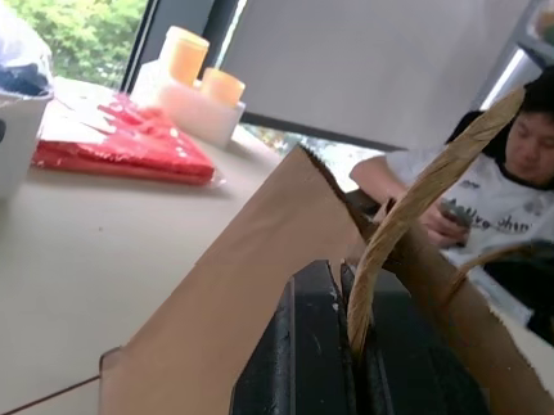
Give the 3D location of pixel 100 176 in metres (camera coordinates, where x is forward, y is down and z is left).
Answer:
(0.483, -0.029, 0.166)

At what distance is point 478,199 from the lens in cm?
114.6

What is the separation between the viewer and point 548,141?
3.543 feet

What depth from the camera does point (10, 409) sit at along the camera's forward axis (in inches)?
9.00

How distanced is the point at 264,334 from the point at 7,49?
376 millimetres

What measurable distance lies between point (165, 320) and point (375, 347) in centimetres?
17.0

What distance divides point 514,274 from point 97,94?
1.711ft

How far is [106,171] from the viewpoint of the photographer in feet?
1.564

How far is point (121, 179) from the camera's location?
49.8cm

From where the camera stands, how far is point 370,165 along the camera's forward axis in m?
1.276

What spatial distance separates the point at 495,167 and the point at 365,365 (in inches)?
48.80

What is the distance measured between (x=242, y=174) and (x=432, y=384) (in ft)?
2.067

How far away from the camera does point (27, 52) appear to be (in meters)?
0.376

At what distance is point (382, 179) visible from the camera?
1.231 m

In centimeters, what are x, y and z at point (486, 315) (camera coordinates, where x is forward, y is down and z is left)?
(9.9, 2.2, -4.2)

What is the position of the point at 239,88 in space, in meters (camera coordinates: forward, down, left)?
(0.730, -0.168, 0.052)

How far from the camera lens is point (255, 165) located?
74.2cm
